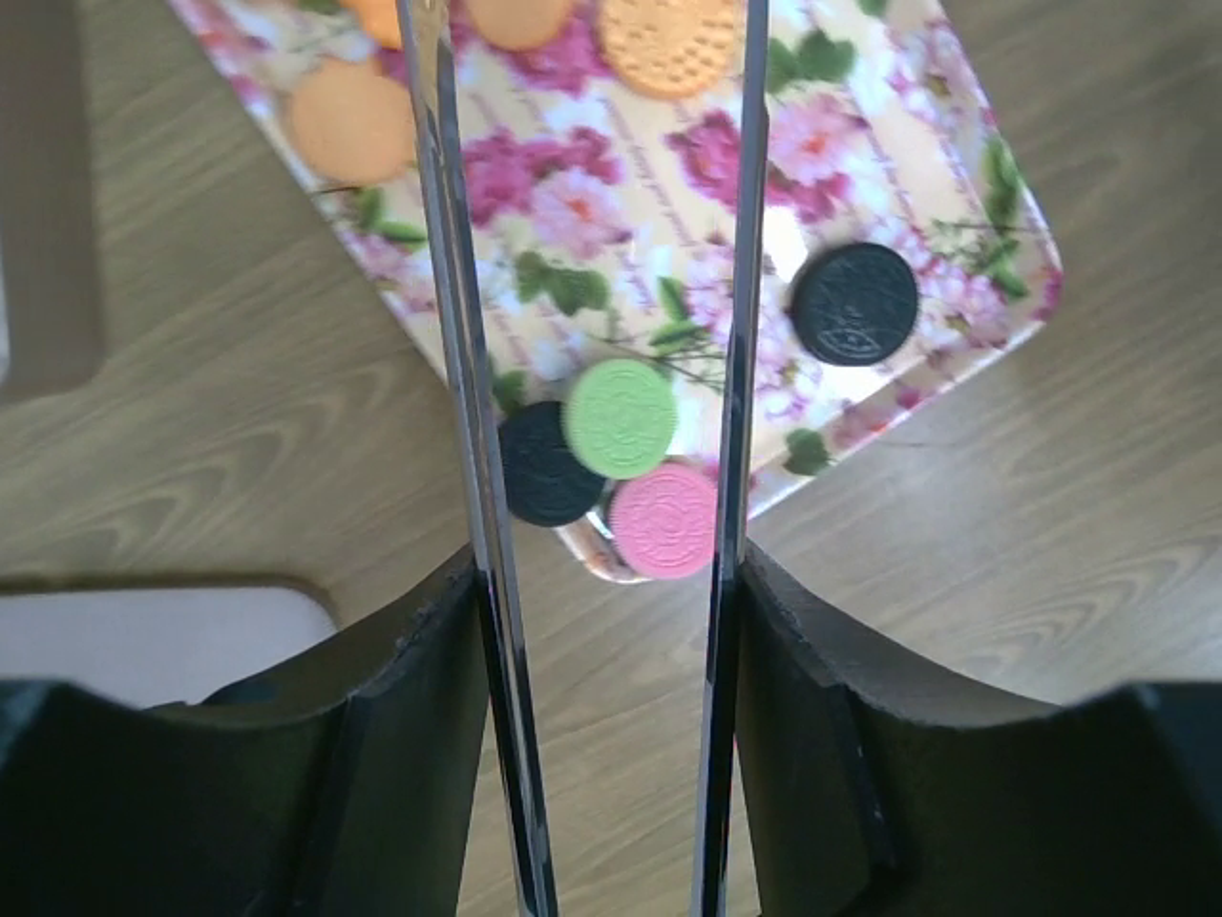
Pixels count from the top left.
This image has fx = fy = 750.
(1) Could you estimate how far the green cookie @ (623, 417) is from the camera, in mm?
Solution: 274 mm.
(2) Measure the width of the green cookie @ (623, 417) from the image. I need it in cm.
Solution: 4.4 cm.
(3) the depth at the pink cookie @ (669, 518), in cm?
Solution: 28.5 cm.
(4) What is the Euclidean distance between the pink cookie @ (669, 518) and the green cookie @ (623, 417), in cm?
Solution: 4.3 cm.
